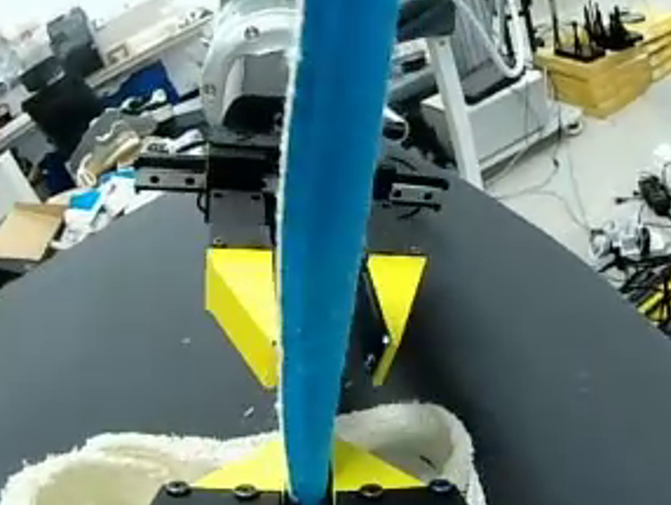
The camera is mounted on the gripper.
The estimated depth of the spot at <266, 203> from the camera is 184 millimeters.
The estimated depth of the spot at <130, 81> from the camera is 3785 millimeters.
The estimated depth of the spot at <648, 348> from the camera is 210 millimeters.
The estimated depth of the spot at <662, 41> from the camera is 1919 millimeters.
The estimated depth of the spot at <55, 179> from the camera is 3782 millimeters.
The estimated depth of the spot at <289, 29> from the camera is 264 millimeters.
